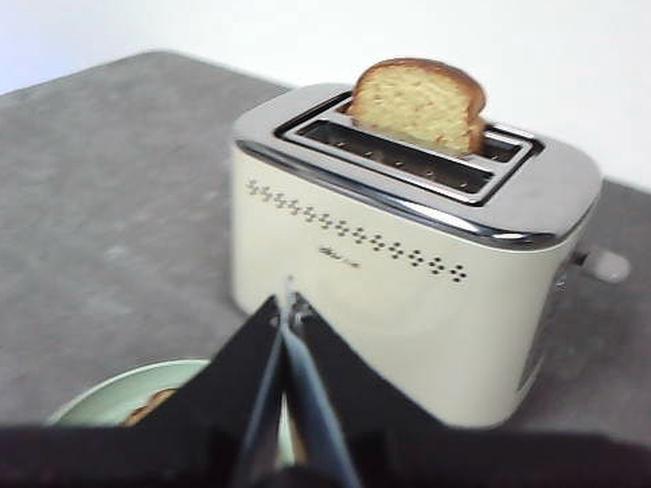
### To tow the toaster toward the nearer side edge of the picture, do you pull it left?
No

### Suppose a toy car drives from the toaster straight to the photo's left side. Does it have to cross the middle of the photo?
Yes

